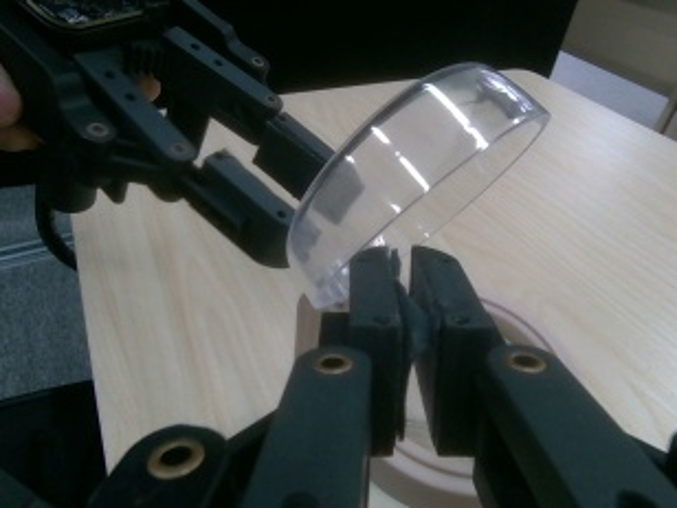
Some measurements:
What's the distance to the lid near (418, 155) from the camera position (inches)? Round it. The lid near (418, 155) sits about 4 in away.
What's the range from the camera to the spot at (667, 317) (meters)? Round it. The camera is 0.30 m from the spot at (667, 317).
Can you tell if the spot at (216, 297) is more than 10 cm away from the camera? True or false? true
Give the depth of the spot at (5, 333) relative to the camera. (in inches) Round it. Roughly 42 in from the viewpoint.
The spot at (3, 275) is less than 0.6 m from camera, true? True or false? false
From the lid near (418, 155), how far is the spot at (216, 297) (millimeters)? About 215 mm apart.
